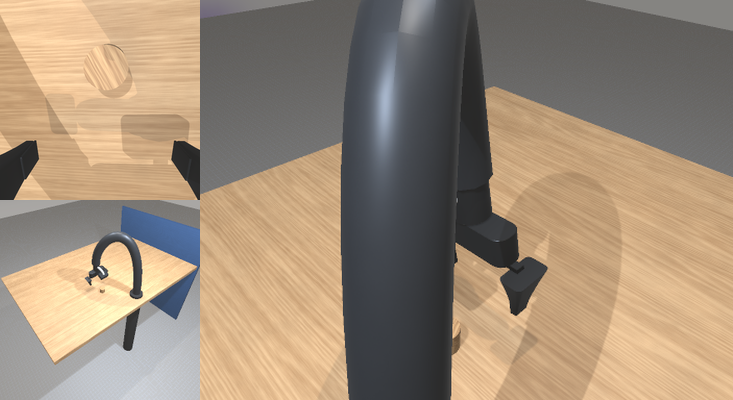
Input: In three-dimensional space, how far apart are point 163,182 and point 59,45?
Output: 8.6 inches
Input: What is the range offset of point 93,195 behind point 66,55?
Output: 3.0 inches
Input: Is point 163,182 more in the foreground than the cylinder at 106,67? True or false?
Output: false
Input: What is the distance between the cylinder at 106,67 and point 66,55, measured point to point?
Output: 2.1 inches
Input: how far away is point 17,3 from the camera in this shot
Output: 5.3 inches
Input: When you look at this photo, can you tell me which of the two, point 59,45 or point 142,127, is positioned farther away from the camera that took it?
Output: point 142,127
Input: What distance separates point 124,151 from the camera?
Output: 7.3 inches
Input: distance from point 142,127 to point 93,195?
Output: 5.6 inches
